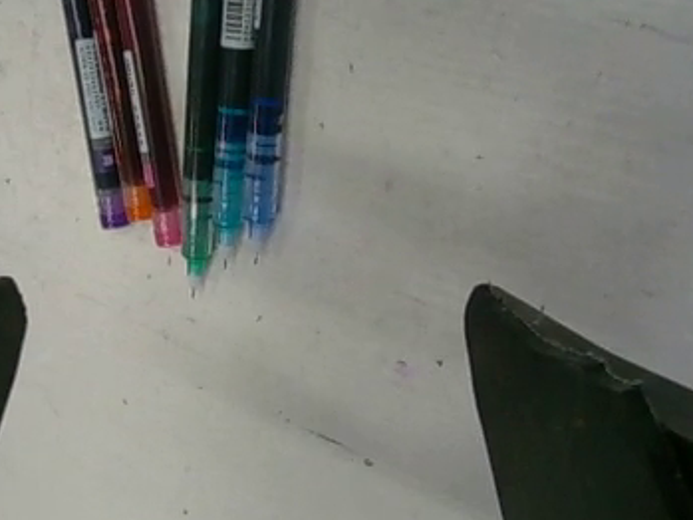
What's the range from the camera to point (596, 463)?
95 mm.
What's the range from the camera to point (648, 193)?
180 mm.
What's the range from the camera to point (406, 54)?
193 mm.
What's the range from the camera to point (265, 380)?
239 mm.
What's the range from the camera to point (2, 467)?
306 mm.
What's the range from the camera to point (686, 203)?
178 mm.
